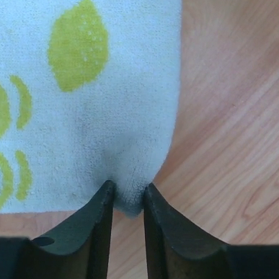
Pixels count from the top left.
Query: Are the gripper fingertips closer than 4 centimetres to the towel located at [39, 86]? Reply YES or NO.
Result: NO
